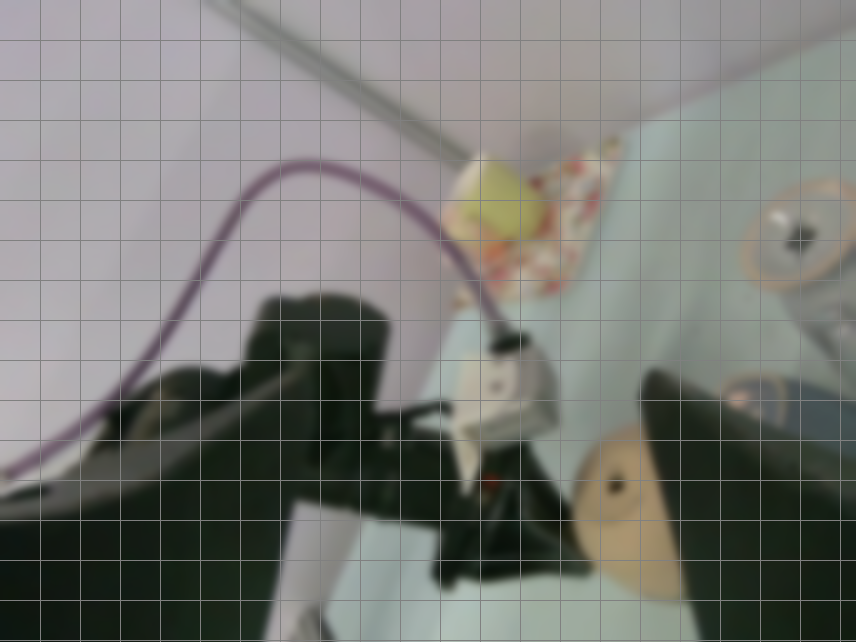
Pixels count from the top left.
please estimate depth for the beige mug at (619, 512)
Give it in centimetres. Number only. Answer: 31.6
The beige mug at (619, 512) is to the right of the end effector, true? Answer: Yep.
